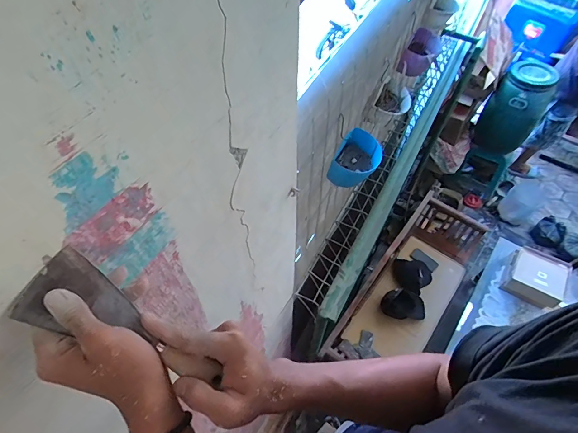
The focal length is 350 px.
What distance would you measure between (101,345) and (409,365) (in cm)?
36.0

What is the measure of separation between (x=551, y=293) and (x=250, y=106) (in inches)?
93.03

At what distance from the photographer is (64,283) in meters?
0.311

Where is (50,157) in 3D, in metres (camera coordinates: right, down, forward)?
(-0.181, -0.045, 0.268)

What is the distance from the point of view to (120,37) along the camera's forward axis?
26.8 cm

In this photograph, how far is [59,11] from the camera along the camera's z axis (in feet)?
0.743

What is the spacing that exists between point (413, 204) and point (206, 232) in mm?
2471

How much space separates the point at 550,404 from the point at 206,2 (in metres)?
0.418

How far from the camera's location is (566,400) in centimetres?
22.9

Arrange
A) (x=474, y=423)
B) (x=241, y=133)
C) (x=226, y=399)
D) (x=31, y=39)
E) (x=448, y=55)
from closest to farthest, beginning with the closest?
(x=31, y=39), (x=474, y=423), (x=226, y=399), (x=241, y=133), (x=448, y=55)

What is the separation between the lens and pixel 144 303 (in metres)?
0.459

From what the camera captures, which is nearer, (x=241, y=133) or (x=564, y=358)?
(x=564, y=358)

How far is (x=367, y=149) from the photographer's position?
1155 millimetres

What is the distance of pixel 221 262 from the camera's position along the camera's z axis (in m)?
0.607

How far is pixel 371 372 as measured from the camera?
435 mm

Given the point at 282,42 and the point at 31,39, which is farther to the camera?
the point at 282,42

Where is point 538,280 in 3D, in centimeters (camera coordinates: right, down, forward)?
(149.4, 38.1, 210.9)

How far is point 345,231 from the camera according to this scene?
1.467m

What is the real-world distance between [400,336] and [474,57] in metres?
1.868

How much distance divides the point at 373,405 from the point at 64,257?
36.4 cm

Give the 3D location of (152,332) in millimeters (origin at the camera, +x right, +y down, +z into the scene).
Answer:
(-128, 109, 330)

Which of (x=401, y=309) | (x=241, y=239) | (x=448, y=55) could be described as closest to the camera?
(x=241, y=239)

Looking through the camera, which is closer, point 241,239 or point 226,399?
point 226,399
